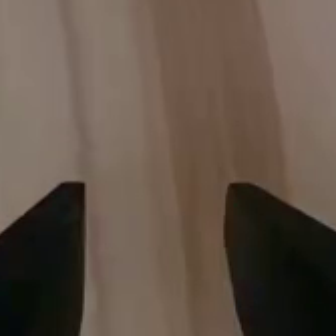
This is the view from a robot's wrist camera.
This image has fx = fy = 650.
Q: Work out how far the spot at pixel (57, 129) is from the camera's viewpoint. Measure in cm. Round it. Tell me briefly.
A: 17 cm, roughly.
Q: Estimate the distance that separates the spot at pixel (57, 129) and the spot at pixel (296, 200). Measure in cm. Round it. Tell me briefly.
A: ~6 cm
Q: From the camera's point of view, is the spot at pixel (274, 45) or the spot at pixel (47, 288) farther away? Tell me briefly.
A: Looks like the spot at pixel (274, 45).
